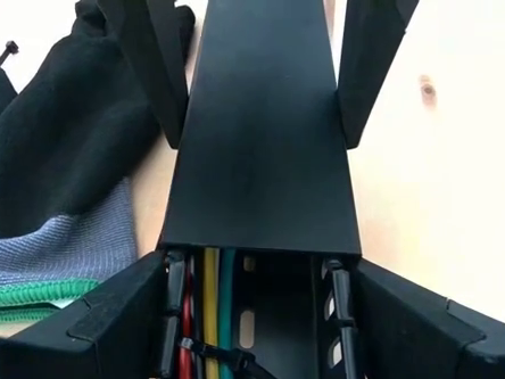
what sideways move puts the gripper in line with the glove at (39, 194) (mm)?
left: 87 millimeters
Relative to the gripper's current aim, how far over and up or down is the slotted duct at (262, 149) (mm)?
right: 1 millimeter / up: 34 millimeters
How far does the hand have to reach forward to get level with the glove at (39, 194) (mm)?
50 millimeters
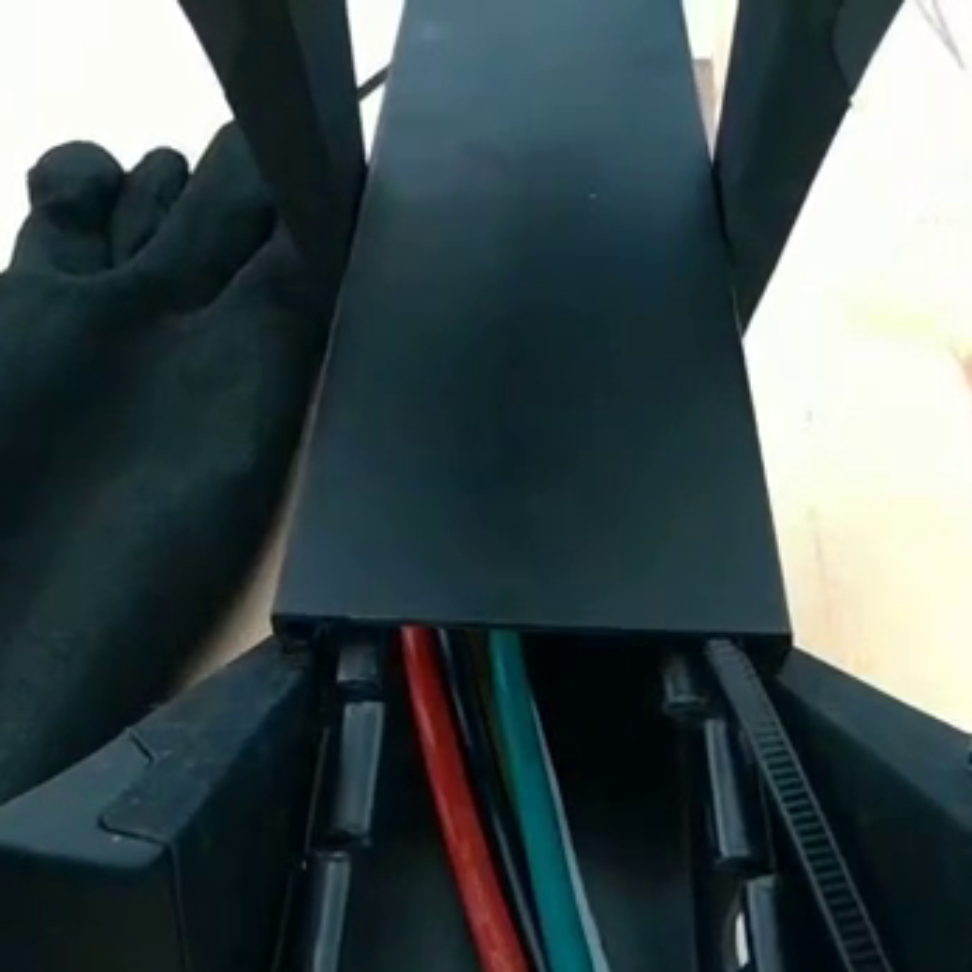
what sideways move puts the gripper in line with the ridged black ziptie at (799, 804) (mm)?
right: 22 millimeters
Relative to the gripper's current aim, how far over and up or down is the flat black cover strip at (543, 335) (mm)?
right: 2 millimeters / up: 37 millimeters
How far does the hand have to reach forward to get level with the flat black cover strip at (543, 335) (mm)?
20 millimeters
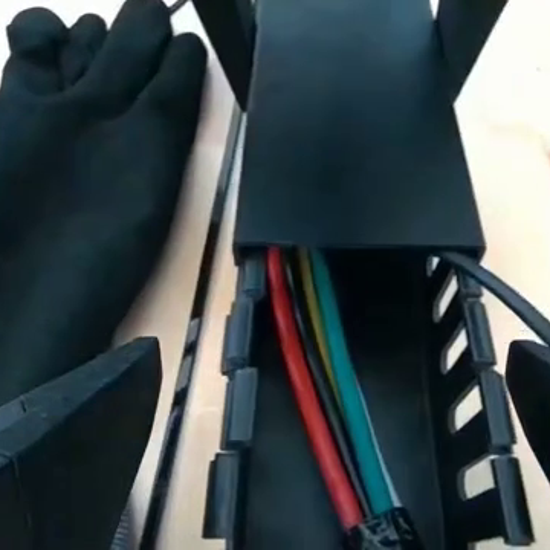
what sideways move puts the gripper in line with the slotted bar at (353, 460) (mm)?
right: 3 millimeters
